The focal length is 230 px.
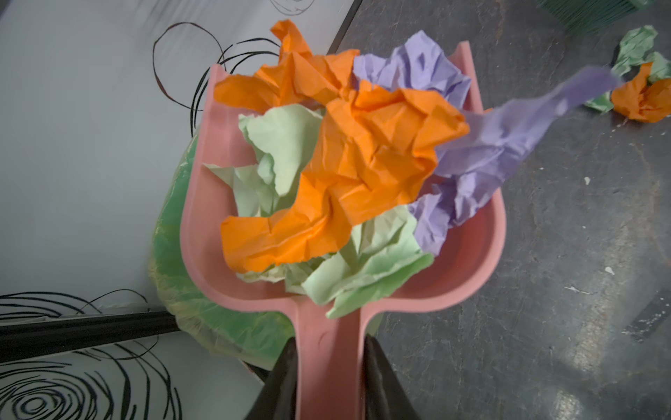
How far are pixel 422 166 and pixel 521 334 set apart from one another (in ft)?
1.231

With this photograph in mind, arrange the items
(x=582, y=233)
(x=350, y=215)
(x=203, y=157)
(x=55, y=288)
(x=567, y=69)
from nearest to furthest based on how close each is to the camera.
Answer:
(x=350, y=215)
(x=203, y=157)
(x=582, y=233)
(x=55, y=288)
(x=567, y=69)

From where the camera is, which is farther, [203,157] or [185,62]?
[185,62]

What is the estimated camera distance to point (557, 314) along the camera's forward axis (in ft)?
1.024

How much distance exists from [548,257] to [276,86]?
16.30 inches

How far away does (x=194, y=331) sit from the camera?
179mm

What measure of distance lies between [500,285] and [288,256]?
0.377 meters

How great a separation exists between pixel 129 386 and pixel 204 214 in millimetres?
406

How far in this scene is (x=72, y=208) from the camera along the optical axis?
329mm

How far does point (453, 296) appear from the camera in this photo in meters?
0.084

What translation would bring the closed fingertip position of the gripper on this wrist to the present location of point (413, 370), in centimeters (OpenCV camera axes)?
(12.3, 17.1, 25.9)

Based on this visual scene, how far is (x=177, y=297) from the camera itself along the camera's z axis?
0.637 feet

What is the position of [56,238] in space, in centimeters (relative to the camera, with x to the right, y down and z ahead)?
(-38.6, 3.3, 32.7)

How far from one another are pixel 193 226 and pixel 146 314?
1.626 feet

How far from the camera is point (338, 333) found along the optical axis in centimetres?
8.4

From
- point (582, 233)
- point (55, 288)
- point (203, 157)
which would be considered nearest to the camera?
point (203, 157)

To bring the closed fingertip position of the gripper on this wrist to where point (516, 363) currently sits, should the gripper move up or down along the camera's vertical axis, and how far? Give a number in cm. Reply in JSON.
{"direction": "down", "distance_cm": 13.8}

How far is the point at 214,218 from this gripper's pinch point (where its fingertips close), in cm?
8.1

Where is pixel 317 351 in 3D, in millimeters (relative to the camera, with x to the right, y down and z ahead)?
(-5, 46, 83)

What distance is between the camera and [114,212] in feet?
1.220

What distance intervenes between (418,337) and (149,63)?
0.552 m

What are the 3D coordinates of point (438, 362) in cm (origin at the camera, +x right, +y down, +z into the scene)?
(15.5, 20.6, 34.4)

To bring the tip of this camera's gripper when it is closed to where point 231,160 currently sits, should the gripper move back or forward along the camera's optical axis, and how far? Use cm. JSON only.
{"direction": "forward", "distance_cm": 4.1}

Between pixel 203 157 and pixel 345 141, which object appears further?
pixel 203 157

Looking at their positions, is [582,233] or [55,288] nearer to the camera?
[582,233]

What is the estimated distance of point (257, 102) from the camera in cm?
11.5

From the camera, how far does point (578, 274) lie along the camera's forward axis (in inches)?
12.38
